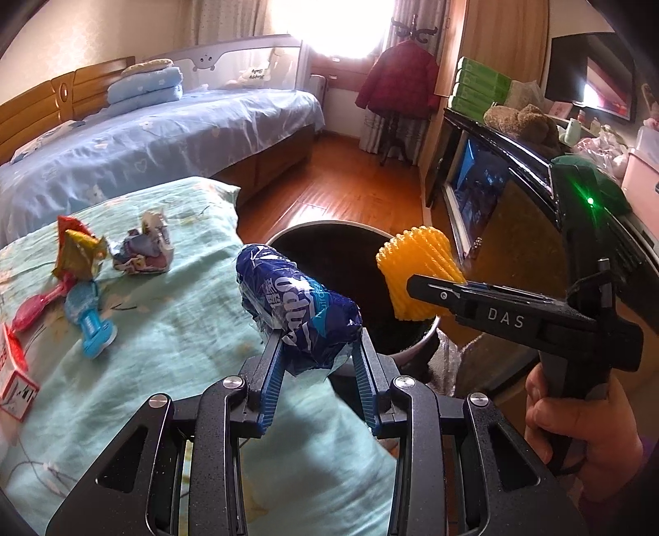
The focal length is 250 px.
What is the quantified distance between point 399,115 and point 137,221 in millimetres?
2165

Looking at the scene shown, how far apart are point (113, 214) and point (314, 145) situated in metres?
2.069

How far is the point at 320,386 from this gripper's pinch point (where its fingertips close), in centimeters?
5.1

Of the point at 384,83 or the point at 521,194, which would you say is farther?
the point at 384,83

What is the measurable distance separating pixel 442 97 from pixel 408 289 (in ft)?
5.669

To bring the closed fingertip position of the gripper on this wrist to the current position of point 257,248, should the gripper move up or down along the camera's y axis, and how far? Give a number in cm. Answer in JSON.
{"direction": "up", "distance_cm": 4.8}

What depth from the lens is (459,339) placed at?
50.1cm

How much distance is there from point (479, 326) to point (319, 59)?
2700mm

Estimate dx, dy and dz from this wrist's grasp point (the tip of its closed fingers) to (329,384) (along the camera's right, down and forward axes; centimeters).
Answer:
(0.9, 4.4, 3.4)

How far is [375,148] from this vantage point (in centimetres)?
210.8

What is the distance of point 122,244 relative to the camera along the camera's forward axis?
18.6 cm

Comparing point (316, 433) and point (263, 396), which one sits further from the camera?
point (316, 433)

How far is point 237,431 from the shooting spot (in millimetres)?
65

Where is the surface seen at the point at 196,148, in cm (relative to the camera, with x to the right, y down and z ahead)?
(-35.8, -36.3, 62.9)

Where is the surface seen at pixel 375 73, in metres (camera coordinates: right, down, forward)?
(0.460, -1.573, 1.540)

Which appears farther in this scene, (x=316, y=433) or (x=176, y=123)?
(x=176, y=123)

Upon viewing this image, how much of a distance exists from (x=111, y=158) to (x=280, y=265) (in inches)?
22.47

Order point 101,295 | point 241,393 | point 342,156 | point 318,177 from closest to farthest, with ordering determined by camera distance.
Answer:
point 241,393, point 101,295, point 318,177, point 342,156

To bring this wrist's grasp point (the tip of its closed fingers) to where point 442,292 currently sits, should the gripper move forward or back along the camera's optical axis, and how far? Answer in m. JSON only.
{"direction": "forward", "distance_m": 0.022}

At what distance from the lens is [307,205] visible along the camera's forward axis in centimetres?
126.1

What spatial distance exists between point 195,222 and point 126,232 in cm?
9.2

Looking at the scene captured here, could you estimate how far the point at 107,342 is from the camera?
0.131 metres

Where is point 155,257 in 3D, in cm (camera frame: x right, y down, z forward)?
(-14.0, -1.2, 18.8)

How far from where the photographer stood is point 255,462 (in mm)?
108

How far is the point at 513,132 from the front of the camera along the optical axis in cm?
54.2

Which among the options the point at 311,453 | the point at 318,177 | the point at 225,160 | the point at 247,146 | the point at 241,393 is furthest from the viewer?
the point at 318,177

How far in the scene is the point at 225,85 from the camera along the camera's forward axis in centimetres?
152.3
